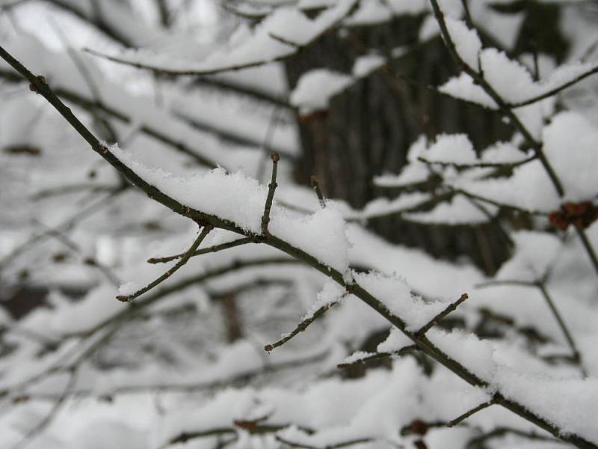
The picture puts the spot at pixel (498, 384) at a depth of 0.390 meters.
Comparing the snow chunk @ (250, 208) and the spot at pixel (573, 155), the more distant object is the spot at pixel (573, 155).
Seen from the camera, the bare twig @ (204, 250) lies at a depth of 0.336 meters.
